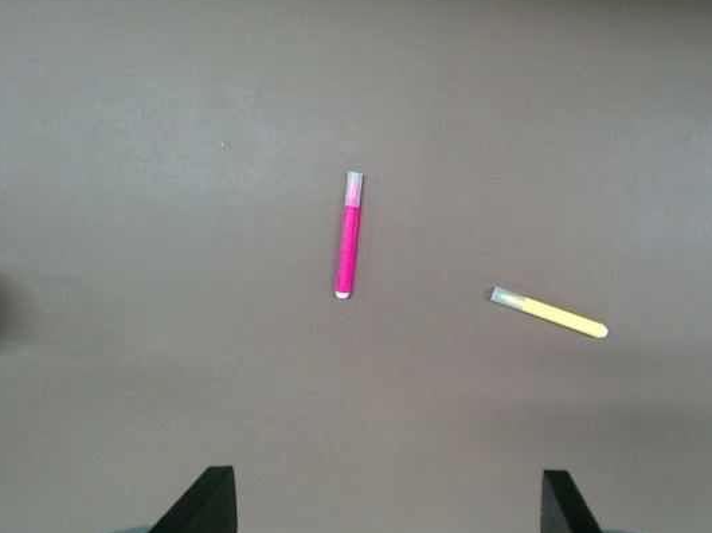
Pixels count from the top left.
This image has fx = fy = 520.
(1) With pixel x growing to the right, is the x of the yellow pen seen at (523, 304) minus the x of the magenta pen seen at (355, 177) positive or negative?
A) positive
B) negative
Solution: A) positive
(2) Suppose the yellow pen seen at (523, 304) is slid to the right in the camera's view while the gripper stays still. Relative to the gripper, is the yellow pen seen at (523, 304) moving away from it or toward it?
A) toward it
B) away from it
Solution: B) away from it
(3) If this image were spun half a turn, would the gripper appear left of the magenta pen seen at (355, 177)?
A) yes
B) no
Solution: A) yes
